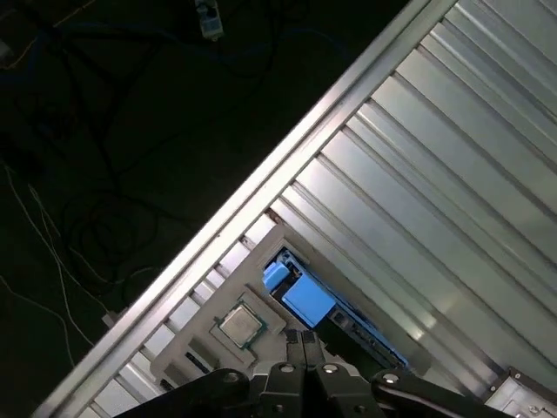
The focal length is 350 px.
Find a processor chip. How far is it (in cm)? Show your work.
Location: (240, 326)
Endpoints: (229, 313), (253, 337)
Apparent span = sqrt((253 - 229)**2 + (337 - 313)**2) = 34 px
Physical span ~ 3.5 cm
Depth = focal length * physical span / apparent span = 350 * 3.5 / 34 = 36.0 cm
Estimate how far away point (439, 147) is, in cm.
36.6
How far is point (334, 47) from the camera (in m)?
1.22
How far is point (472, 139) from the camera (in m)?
0.36
